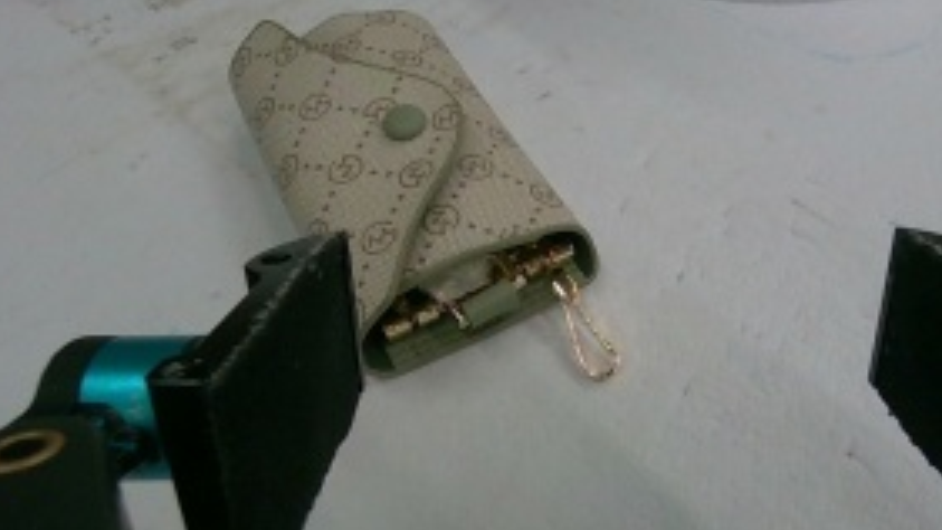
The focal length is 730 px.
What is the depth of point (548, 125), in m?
0.219
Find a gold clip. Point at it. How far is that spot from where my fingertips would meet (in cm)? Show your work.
Where the fingertips would meet: pixel (616, 357), depth ≈ 11.2 cm
Gold clip: pixel (568, 290), depth ≈ 17.7 cm
Ahead = object depth - fingertip depth = 17.7 - 11.2 = 6.5 cm
Right of the fingertips ≈ -0.7 cm
Down from the fingertips ≈ -1.2 cm
Distance = √(ahead² + right² + down²) = √(6.5² + (-0.7)² + (-1.2)²) = 6.6 cm
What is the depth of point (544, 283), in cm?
17.7
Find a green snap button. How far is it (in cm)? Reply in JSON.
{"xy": [403, 122], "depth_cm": 17.0}
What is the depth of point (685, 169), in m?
0.208
